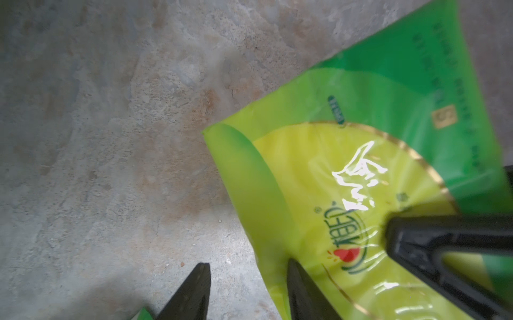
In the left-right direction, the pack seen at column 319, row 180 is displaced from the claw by 0.03 m right.
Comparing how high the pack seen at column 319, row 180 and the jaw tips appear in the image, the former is higher.
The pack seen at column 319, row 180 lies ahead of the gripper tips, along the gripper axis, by 0.01 m.
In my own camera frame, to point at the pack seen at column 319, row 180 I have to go up.
